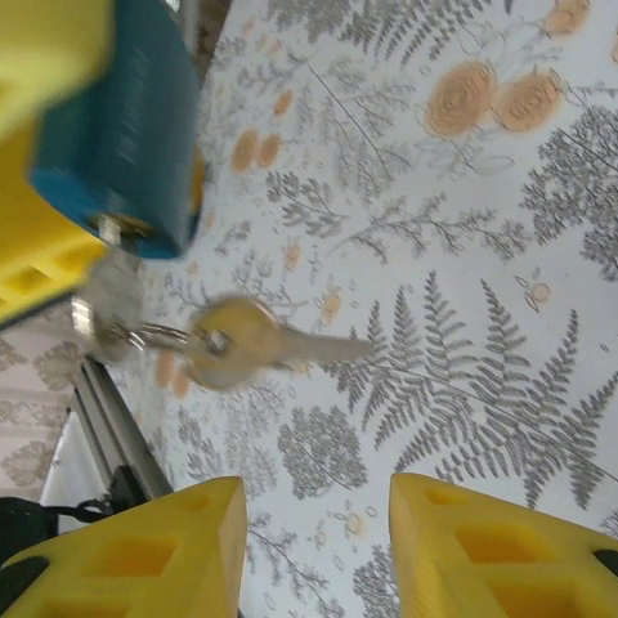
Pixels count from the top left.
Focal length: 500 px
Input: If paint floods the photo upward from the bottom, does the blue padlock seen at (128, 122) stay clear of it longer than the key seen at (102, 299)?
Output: yes
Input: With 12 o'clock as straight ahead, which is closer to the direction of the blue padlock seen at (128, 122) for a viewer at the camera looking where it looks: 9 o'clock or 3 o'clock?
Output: 9 o'clock
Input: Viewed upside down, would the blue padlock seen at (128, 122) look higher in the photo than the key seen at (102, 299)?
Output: no
